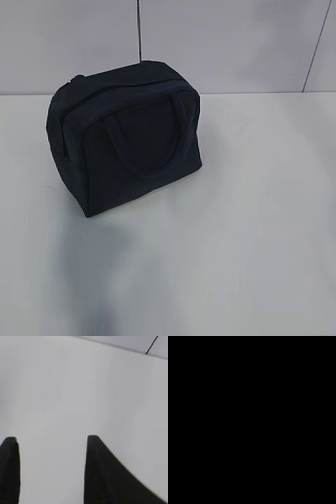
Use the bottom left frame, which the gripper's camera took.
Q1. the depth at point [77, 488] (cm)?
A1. Around 55.1cm

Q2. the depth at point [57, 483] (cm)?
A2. Around 55.0cm

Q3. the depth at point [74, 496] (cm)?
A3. Around 54.6cm

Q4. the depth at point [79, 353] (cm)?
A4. Around 65.2cm

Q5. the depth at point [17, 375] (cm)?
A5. Around 61.7cm

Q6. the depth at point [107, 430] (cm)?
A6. Around 59.6cm

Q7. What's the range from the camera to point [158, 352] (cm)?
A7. Around 63.9cm

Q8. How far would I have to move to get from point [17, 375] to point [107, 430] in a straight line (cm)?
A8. Around 21.0cm

